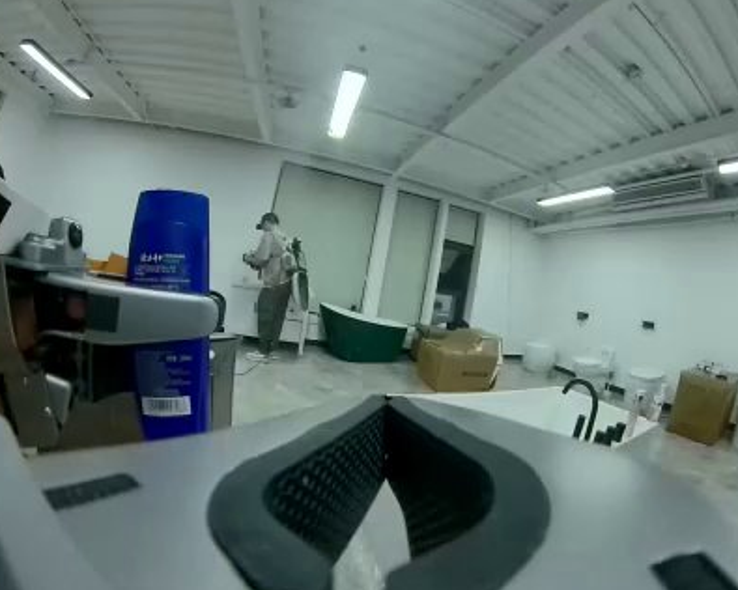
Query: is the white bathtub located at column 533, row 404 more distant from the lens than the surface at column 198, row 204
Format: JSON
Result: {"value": true}
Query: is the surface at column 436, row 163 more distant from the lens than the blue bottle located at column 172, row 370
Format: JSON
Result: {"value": true}
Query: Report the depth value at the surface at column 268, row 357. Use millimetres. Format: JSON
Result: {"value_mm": 3209}
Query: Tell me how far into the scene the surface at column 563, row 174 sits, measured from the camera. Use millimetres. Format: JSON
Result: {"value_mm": 2765}
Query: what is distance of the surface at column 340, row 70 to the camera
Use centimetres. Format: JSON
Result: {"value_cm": 202.7}
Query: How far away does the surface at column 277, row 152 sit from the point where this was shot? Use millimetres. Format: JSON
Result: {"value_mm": 3718}
